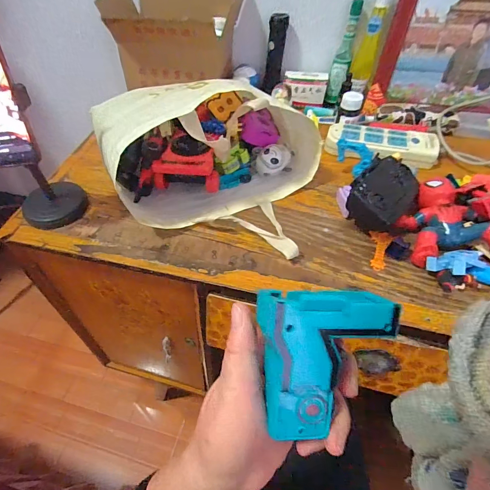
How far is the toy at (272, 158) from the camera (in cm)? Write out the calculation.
Opposite edges: (253, 160), (291, 160)
Real size ≈ 7.3 cm
Apparent size = 291 - 253 = 38 px
Focal length ≈ 310 px
Depth = focal length * real size / apparent size = 310 * 7.3 / 38 = 59.6 cm
